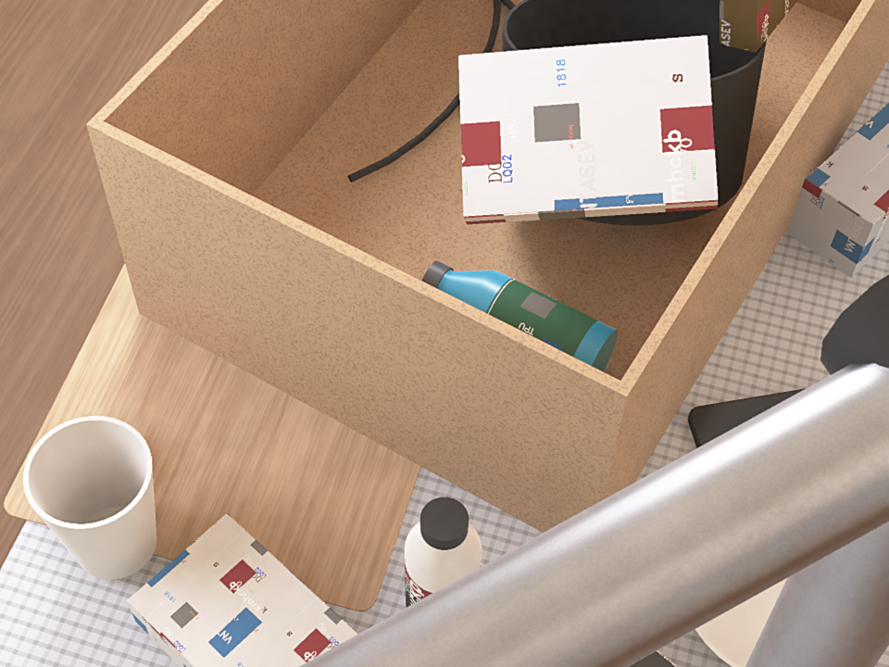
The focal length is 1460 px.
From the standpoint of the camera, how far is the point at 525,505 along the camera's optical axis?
3.377ft

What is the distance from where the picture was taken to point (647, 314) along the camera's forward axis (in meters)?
1.150

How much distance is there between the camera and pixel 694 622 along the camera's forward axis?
1.252 ft

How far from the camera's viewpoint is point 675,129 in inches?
39.51

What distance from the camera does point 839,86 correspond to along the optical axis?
3.553ft

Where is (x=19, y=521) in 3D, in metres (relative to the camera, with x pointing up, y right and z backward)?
(-0.239, -0.540, -1.861)

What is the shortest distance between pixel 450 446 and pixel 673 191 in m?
0.234

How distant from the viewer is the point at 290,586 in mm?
979

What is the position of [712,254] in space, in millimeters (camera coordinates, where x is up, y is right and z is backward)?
(49, 167, -912)

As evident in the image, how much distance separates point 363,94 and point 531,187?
0.314m

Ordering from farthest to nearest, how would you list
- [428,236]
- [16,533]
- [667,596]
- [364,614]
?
[16,533] > [428,236] > [364,614] > [667,596]

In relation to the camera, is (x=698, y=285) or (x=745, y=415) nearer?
(x=698, y=285)

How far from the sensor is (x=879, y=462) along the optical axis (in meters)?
0.377

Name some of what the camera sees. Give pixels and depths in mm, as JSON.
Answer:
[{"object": "cup", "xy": [95, 489], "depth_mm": 1028}]

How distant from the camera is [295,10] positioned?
3.717 ft

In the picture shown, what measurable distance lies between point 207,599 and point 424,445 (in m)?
0.188

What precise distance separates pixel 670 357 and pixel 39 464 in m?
0.420

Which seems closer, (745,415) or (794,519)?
(794,519)
